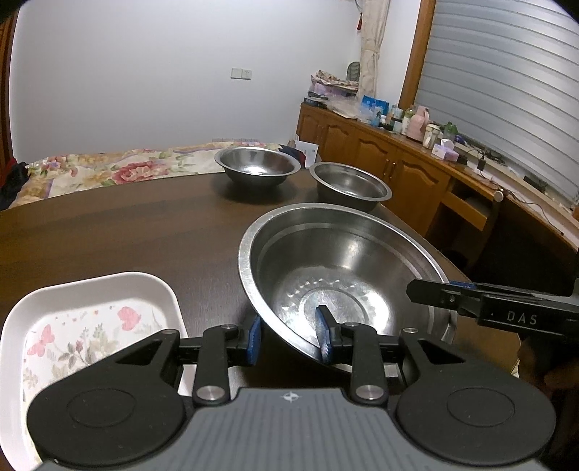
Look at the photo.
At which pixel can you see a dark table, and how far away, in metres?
(127, 232), 0.27 m
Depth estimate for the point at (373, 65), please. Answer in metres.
1.74 m.
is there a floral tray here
Yes.
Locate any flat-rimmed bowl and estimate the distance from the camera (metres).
(351, 183), 0.44 m
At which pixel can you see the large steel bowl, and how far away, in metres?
(340, 275), 0.26 m
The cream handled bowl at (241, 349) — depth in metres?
Can't see any cream handled bowl.
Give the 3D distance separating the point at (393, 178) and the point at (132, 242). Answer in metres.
1.46 m.
